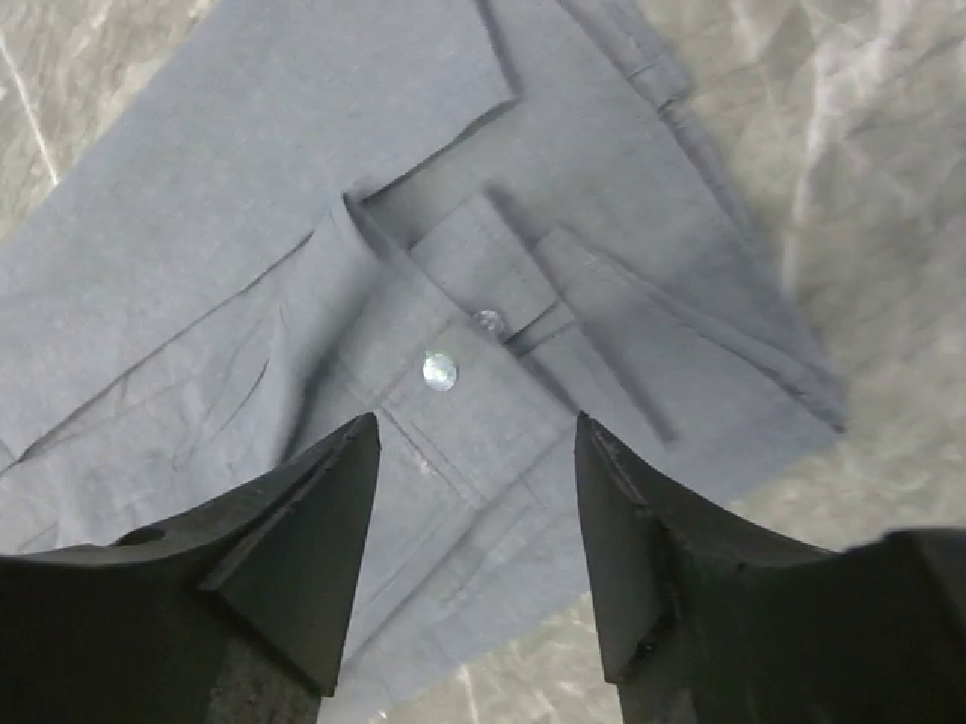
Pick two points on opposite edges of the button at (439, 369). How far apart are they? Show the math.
Physical span: about 1.5 cm
Opposite edges: (439, 353), (439, 391)
Span in the image = 391 - 353 = 38 px
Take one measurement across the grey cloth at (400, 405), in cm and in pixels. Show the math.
Physical span: about 26.5 cm
Opposite edges: (181, 51), (535, 623)
Span in the image = sqrt((535 - 181)^2 + (623 - 51)^2) = 673 px
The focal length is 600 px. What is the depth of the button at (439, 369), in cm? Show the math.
Depth = focal length * physical span / span in the image = 600 * 1.5 / 38 = 23.7 cm
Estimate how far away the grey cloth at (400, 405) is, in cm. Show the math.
Depth = focal length * physical span / span in the image = 600 * 26.5 / 673 = 23.6 cm
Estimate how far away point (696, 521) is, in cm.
8.2
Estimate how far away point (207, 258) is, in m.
0.238
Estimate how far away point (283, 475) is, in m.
0.103
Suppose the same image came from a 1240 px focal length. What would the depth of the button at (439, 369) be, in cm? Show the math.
Depth = focal length * physical span / span in the image = 1240 * 1.5 / 38 = 48.9 cm
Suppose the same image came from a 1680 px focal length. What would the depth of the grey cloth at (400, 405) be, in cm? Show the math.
Depth = focal length * physical span / span in the image = 1680 * 26.5 / 673 = 66.2 cm
